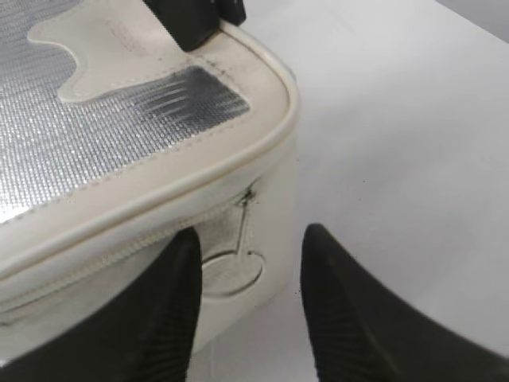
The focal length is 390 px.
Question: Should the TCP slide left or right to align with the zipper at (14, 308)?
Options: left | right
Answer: left

